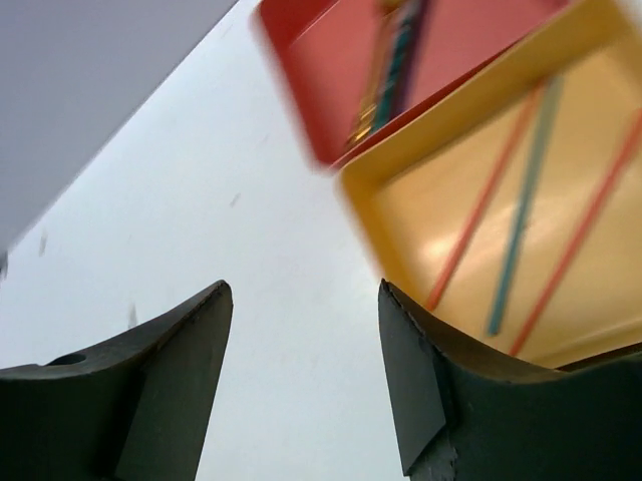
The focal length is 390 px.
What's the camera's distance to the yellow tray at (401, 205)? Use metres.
~0.333 metres
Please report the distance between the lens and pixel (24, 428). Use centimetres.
~5.1 centimetres
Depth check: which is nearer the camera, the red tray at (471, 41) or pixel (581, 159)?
pixel (581, 159)
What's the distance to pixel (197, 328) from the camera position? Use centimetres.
~10.8 centimetres
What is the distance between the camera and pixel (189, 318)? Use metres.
~0.104 metres
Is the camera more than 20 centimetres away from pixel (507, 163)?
yes
